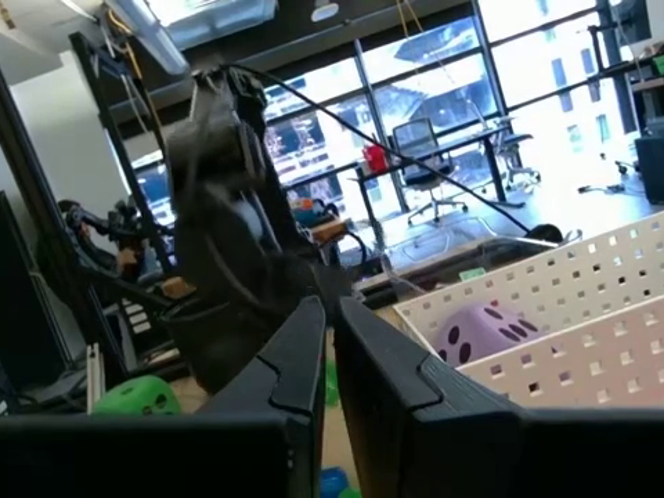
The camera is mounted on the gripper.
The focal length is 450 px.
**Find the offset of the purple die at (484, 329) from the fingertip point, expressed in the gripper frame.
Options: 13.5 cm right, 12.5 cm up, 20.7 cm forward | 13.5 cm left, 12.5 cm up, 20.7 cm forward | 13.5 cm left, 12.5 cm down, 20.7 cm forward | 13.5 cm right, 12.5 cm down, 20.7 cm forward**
13.5 cm right, 12.5 cm down, 20.7 cm forward

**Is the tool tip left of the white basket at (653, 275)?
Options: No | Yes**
Yes

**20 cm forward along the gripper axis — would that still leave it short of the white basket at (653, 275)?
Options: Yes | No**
Yes

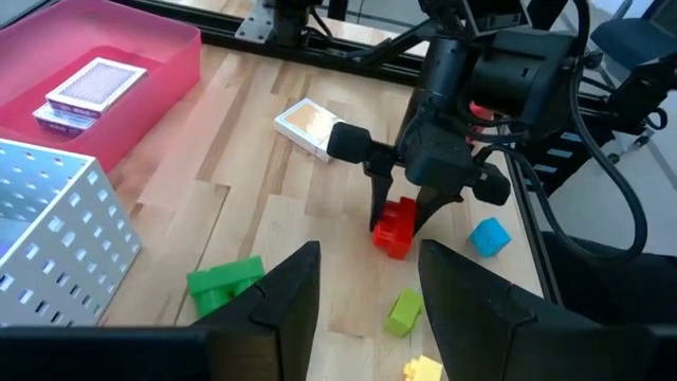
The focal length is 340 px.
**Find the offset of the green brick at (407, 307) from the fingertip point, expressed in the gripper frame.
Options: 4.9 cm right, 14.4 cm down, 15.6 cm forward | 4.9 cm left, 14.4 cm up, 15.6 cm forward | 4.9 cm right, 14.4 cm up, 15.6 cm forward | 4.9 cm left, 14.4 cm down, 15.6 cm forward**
4.9 cm right, 14.4 cm down, 15.6 cm forward

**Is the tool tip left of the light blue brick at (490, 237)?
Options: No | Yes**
Yes

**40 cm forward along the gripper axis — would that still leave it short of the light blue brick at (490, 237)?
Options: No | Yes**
No

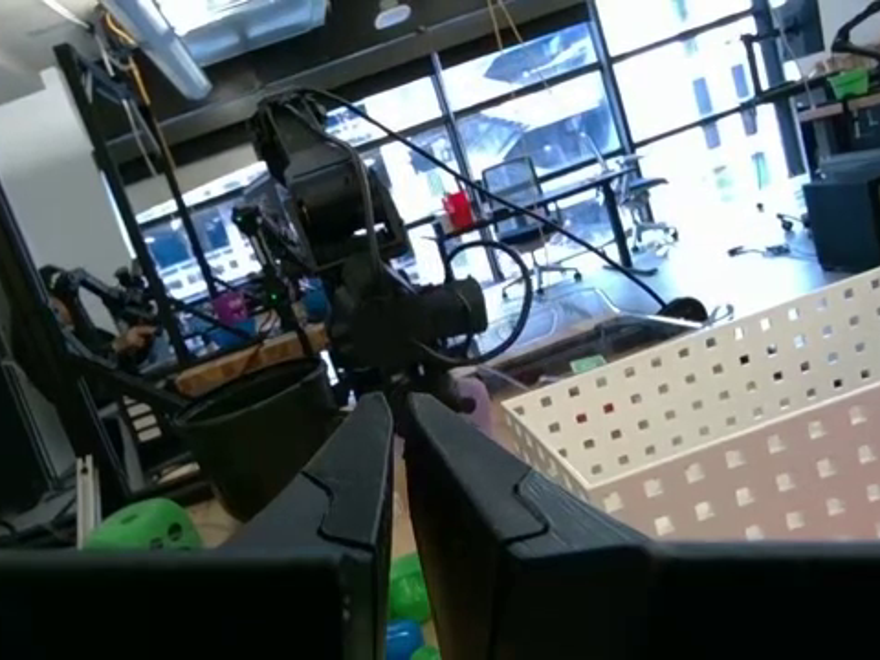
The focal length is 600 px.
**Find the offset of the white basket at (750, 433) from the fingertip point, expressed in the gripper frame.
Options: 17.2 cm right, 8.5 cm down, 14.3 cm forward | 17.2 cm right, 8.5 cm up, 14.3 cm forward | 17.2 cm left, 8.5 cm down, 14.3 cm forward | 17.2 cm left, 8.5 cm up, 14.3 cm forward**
17.2 cm right, 8.5 cm down, 14.3 cm forward

